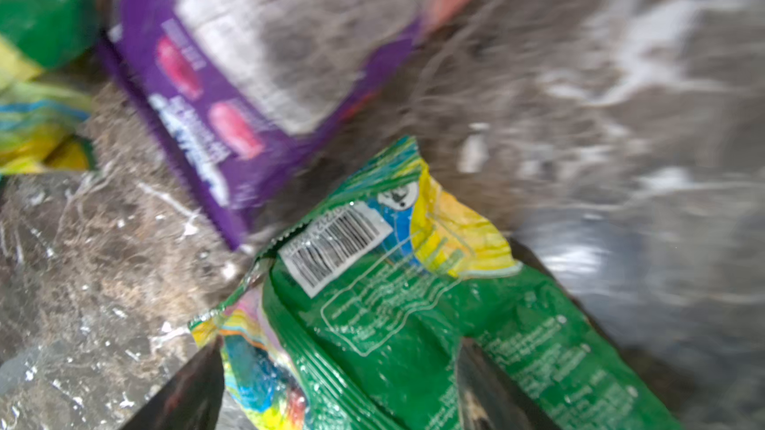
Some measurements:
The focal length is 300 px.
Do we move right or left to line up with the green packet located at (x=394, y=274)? right
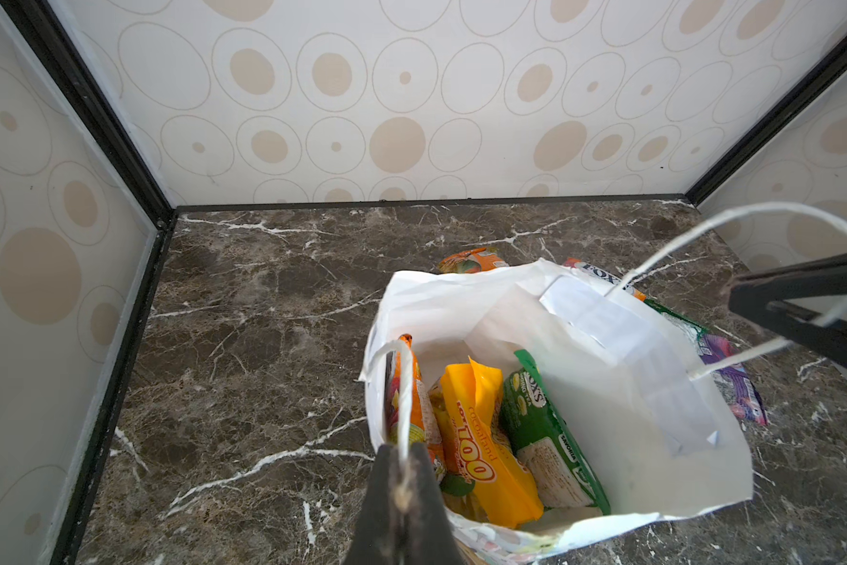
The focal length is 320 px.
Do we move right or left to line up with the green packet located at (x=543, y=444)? right
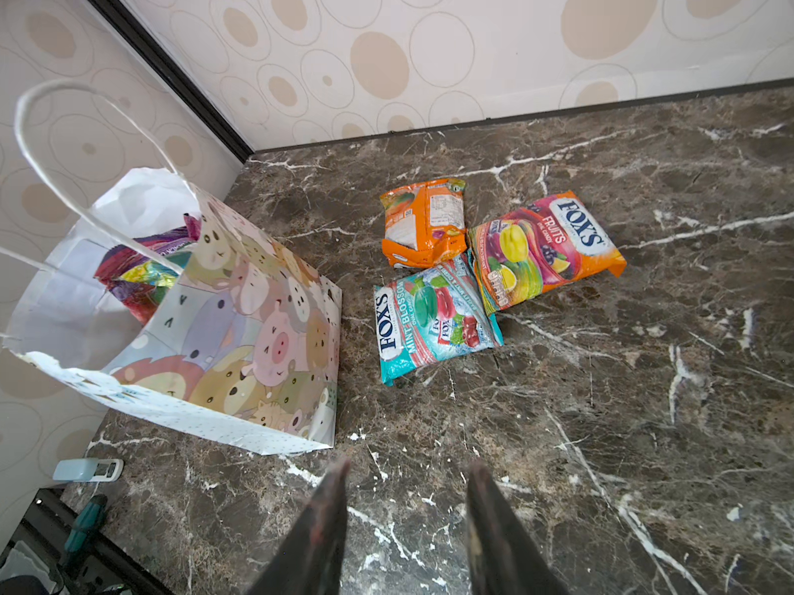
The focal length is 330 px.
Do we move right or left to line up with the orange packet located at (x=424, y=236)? right
